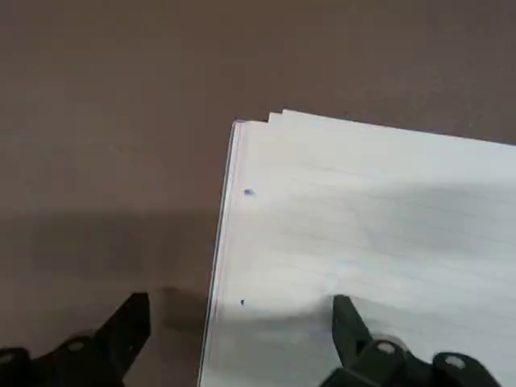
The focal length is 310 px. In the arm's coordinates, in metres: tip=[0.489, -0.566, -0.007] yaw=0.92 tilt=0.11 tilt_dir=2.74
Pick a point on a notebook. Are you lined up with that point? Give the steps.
Notebook: pixel (391, 218)
Spot straight below the gripper: (242, 299)
Error right in the image ≈ 0.068 m
Error up in the image ≈ 0.042 m
Image right, in the arm's axes = (cos(yaw), sin(yaw)) = (cos(0.92), sin(0.92)) = (0.606, 0.796)
Image up, in the arm's axes = (-sin(yaw), cos(yaw)) = (-0.796, 0.606)
Move = error right × image right + error up × image up = 0.068 × (0.606, 0.796) + 0.042 × (-0.796, 0.606) = (0.008, 0.080) m
New position = tip + move = (0.489, -0.566) + (0.008, 0.080) = (0.497, -0.486) m
Distance to move = √(0.008² + 0.080²) = 0.080 m
Lined up (within 0.02 m)? 0.080 ≥ 0.02, so no
